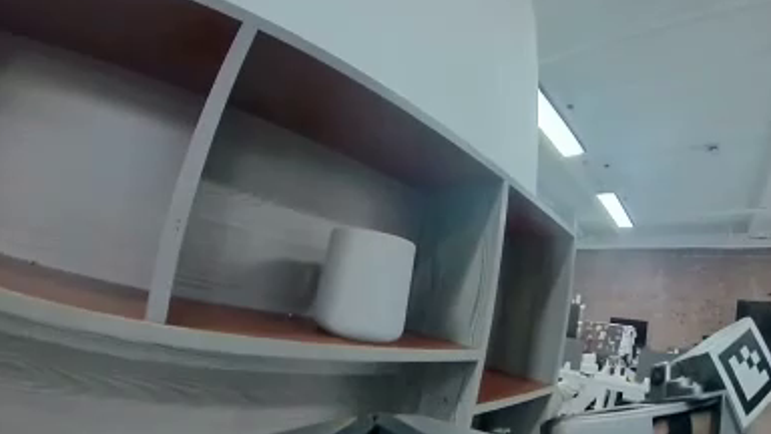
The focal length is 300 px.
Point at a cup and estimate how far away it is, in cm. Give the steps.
Location: (366, 282)
Opposite edges: (320, 277), (409, 294)
Apparent size = sqrt((409 - 320)^2 + (294 - 277)^2) = 91 px
Real size: about 7.9 cm
Depth = focal length * real size / apparent size = 300 * 7.9 / 91 = 26.0 cm
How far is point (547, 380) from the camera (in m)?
0.477
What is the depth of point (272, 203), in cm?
31.7
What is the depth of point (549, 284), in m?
0.518
